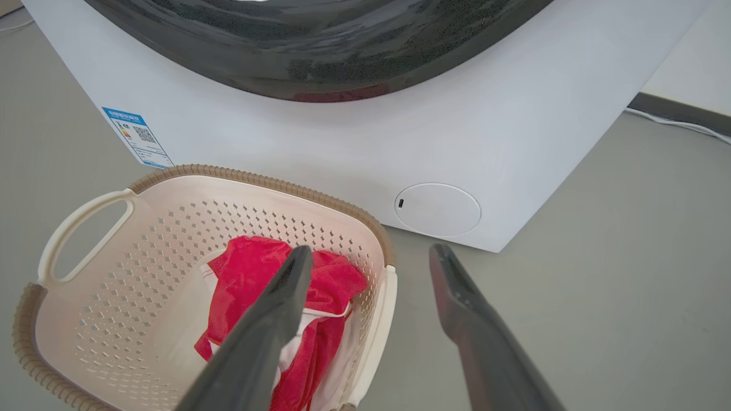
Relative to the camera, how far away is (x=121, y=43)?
31.9 centimetres

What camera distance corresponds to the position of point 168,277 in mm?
313

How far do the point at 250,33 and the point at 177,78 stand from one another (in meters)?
0.149

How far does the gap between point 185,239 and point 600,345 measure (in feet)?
1.783

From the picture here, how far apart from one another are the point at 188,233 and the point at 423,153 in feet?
0.921

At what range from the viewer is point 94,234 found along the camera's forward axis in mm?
442

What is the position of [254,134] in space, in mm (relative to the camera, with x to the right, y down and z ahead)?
(-140, -89, 380)

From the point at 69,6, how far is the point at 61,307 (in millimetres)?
303

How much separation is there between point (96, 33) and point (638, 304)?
2.558 ft

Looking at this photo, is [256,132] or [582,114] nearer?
[582,114]

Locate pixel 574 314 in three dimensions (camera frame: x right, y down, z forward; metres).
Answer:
(0.300, 0.156, 0.406)

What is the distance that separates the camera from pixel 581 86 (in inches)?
9.92

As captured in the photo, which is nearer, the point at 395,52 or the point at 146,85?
the point at 395,52

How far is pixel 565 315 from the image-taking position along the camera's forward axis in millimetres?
404

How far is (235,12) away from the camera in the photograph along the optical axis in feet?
0.791

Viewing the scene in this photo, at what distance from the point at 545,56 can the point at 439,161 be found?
0.464 feet

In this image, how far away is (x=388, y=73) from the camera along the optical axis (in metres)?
0.250

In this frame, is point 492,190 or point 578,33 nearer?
point 578,33

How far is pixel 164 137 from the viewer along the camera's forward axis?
0.422 metres

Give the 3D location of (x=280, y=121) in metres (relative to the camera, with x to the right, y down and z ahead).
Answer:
(-0.099, -0.098, 0.353)

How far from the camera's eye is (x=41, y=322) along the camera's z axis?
0.197 m
